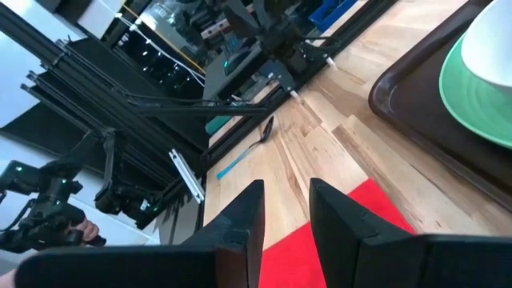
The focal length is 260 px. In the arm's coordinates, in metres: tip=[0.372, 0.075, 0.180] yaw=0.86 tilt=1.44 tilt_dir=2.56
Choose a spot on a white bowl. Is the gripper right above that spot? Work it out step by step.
White bowl: pixel (486, 52)
Going straight down, the gripper lands: below the image
Offset right in the image ≈ 0.159 m
Offset up in the image ≈ 0.167 m
Image right, in the arm's axes = (cos(yaw), sin(yaw)) = (cos(0.86), sin(0.86)) = (0.652, 0.758)
Image up, in the arm's axes = (-sin(yaw), cos(yaw)) = (-0.758, 0.652)
Move = offset right * image right + offset up * image up = 0.159 * (0.652, 0.758) + 0.167 * (-0.758, 0.652) = (-0.023, 0.229) m
Target = tip + move = (0.372, 0.075) + (-0.023, 0.229) = (0.349, 0.304) m
Length of the move = sqrt((-0.023)^2 + 0.229^2) = 0.230 m
Lined up (within 0.02 m)? 0.230 >= 0.02, so no
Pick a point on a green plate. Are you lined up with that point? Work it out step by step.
Green plate: pixel (477, 104)
Going straight down, the gripper lands: below the image
Offset right in the image ≈ 0.129 m
Offset up in the image ≈ 0.158 m
Image right, in the arm's axes = (cos(yaw), sin(yaw)) = (cos(0.86), sin(0.86)) = (0.652, 0.758)
Image up, in the arm's axes = (-sin(yaw), cos(yaw)) = (-0.758, 0.652)
Move = offset right * image right + offset up * image up = 0.129 * (0.652, 0.758) + 0.158 * (-0.758, 0.652) = (-0.036, 0.201) m
Target = tip + move = (0.372, 0.075) + (-0.036, 0.201) = (0.336, 0.276) m
Length of the move = sqrt((-0.036)^2 + 0.201^2) = 0.204 m
Lined up (within 0.02 m)? 0.204 >= 0.02, so no
